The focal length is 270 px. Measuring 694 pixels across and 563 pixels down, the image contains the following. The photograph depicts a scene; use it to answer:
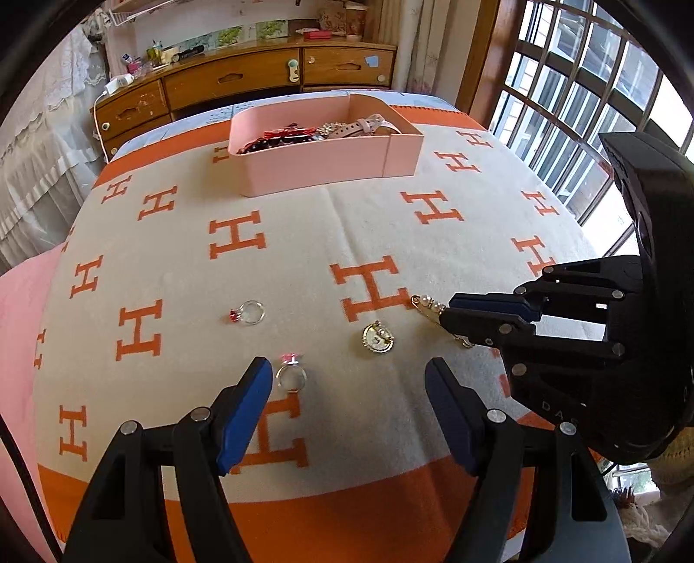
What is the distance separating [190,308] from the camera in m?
0.163

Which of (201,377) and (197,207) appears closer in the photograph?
(201,377)

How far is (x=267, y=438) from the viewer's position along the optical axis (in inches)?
5.01

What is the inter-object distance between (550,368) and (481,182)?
0.822 feet

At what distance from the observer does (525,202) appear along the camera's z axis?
0.254 metres

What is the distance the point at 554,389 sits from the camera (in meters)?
0.077

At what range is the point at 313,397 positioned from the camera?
0.141m

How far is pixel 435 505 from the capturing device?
0.109 metres

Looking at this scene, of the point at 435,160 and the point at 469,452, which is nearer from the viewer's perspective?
the point at 469,452

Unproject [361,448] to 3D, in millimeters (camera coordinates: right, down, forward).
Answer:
(9, 84, 128)

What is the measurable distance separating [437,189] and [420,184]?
0.059 ft

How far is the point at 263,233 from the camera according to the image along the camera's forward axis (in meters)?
0.200

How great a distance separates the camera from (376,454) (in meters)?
0.126

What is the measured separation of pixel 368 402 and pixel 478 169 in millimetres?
299

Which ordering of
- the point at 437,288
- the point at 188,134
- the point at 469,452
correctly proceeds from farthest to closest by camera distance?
the point at 188,134
the point at 437,288
the point at 469,452

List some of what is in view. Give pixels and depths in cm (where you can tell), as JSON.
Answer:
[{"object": "pink-stone ring", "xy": [291, 374]}, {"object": "red-stone ring", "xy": [247, 312]}, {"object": "pin", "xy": [427, 303], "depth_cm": 17.3}, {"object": "pink box", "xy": [330, 162], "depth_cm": 21.6}, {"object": "gold round brooch", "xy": [378, 337], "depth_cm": 16.0}, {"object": "blanket", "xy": [304, 242], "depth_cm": 19.7}]

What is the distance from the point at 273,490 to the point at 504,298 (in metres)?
0.169

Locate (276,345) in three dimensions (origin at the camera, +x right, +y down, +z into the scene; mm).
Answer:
(-42, 31, 155)
